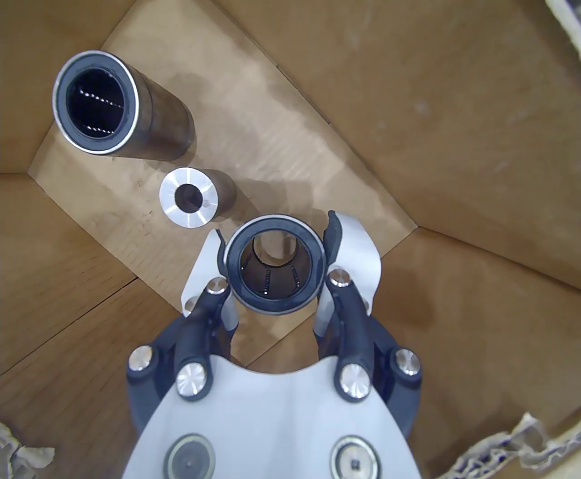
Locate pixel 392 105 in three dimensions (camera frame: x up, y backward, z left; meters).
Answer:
(0.053, -0.087, -0.046)

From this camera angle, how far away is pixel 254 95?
0.16 m

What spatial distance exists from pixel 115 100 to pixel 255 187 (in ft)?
0.35

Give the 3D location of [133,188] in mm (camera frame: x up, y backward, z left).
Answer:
(36, -183, 129)

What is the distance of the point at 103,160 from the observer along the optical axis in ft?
0.58

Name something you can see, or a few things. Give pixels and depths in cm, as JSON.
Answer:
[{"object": "black-rimmed bore", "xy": [97, 103], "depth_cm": 11.9}, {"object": "small silver sleeve", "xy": [189, 196], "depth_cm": 14.3}]

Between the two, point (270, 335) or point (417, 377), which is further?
point (270, 335)

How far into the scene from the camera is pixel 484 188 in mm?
79

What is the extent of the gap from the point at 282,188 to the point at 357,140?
6.7cm

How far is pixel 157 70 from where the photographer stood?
15.9cm

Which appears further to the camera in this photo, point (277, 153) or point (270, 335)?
point (270, 335)

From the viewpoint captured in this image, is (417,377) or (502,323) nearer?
(417,377)

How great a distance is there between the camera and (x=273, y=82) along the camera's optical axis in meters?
0.16

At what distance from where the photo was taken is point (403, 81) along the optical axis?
0.07 metres

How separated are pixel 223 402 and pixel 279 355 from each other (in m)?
0.16

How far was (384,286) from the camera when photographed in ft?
0.53

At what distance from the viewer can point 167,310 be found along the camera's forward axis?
201 millimetres

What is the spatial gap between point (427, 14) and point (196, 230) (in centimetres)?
18.9
